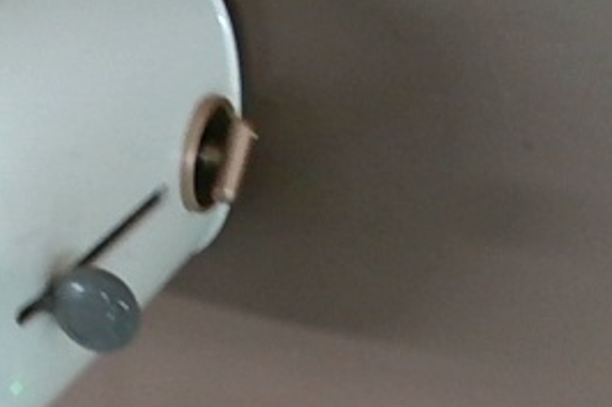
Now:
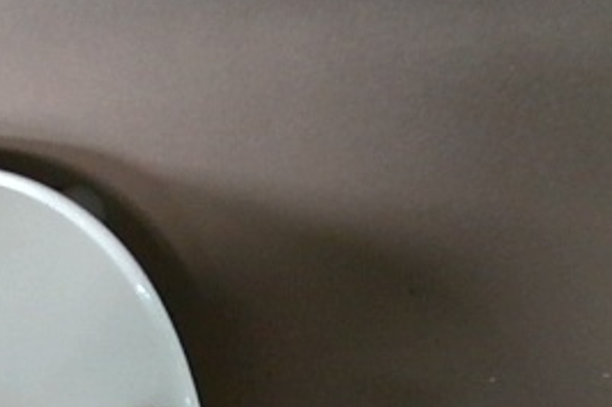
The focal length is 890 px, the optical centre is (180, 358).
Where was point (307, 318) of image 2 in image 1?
[316, 43]
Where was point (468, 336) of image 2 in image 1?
[420, 57]
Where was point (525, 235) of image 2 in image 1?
out of view
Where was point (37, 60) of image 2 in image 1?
out of view
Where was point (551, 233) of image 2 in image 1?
out of view
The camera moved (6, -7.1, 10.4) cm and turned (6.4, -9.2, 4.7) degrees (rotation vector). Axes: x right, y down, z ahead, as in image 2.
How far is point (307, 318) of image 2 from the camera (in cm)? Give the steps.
Match in image 1: (316, 43)
Lens distortion: small
Without the rotation = (316, 43) rotated by (-6.4, 9.2, -4.7) degrees = (437, 126)
Shift in y = 126 - 318 = -192 px
Pixels from centre = 126 - 358 = -232 px
Depth = (focal length * move down - pixels from centre * move ahead) / shift = (890 * (-7.1) - (-232) * 10.4) / (-192) = (-6319 - (-2412.8)) / (-192) = -3906.2 / (-192) = 20.3 cm
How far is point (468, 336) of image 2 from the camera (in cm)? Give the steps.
Match in image 1: (420, 57)
Lens distortion: small
Without the rotation = (420, 57) rotated by (-6.4, 9.2, -4.7) degrees = (548, 126)
Shift in y = 126 - 336 = -210 px
Pixels from centre = 126 - 358 = -232 px
Depth = (focal length * move down - pixels from centre * move ahead) / shift = (890 * (-7.1) - (-232) * 10.4) / (-210) = (-6319 - (-2412.8)) / (-210) = -3906.2 / (-210) = 18.6 cm
